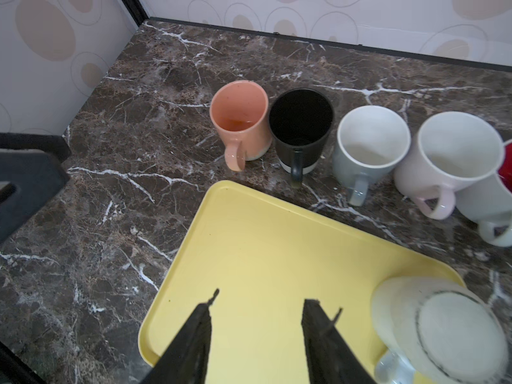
The gripper's remaining advance to be level with the orange mug at (239, 103) is 325 mm.
The horizontal and vertical correction to target the black mug at (301, 114) is 72 mm right and 36 mm up.
The orange mug at (239, 103) lies to the gripper's left.
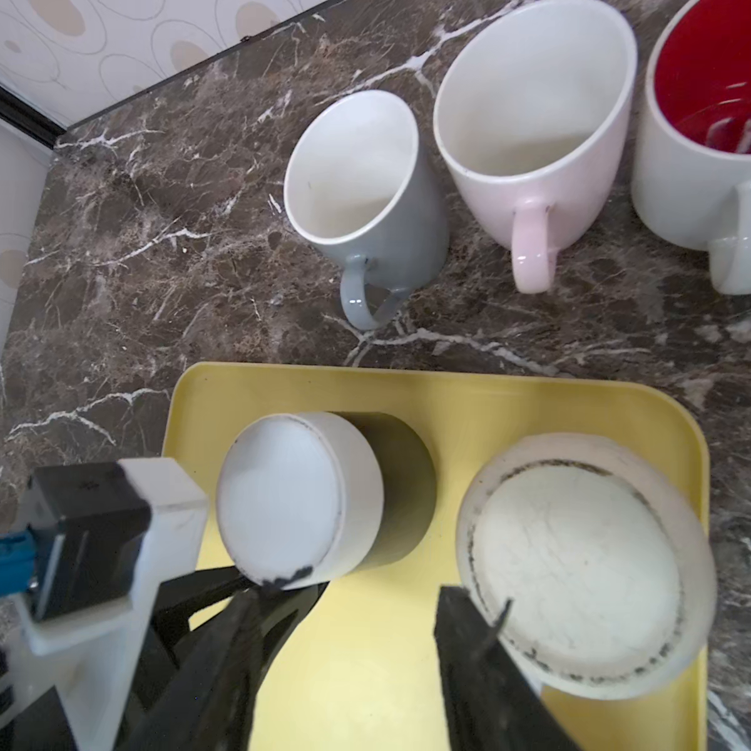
The gripper's remaining advance to be level with the pink-handled mug at (531, 107) is 192 mm.
The horizontal and vertical correction to target the pink-handled mug at (531, 107) is 98 mm right and 104 mm up.
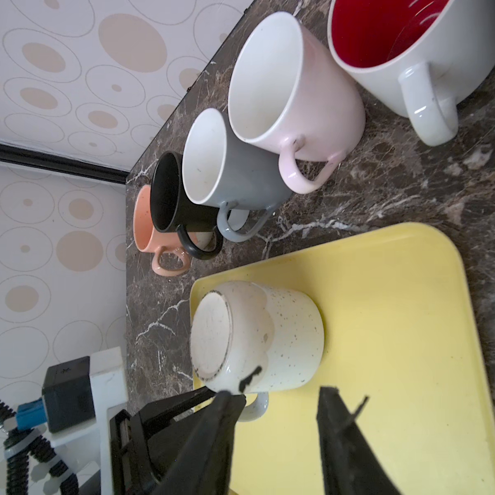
The gripper's remaining advance to be level with the black mug at (176, 215) is 218 mm.
The horizontal and vertical correction to target the pink-handled mug at (294, 102) is 14 mm right and 84 mm up.
